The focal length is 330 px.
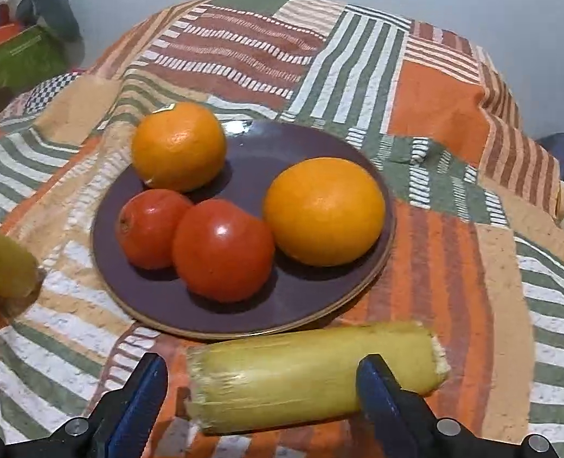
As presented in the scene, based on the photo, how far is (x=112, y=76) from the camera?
0.371m

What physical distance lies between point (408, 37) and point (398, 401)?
0.539m

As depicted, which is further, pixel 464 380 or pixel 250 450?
pixel 464 380

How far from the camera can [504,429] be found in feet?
0.407

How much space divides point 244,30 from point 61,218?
0.335m

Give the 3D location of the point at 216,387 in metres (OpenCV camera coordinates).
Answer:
(-0.024, 0.058, 0.112)

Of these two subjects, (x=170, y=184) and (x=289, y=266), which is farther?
(x=170, y=184)

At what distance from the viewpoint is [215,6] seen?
0.419m

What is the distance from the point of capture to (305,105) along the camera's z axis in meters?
0.346

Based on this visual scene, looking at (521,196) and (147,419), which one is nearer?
(147,419)

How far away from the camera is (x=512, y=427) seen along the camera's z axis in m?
0.124

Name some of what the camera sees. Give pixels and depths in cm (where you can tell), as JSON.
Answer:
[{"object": "dark plate", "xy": [270, 152], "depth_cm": 25.9}, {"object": "green box", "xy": [5, 65]}]

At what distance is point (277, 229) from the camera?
0.169 m

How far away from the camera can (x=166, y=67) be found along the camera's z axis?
0.355 metres

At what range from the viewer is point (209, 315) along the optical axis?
6.31 inches

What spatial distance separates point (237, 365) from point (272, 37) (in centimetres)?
41.5

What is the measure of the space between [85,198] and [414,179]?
0.820 feet

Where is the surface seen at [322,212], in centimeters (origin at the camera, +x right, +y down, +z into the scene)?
(1.9, -0.8, 16.1)
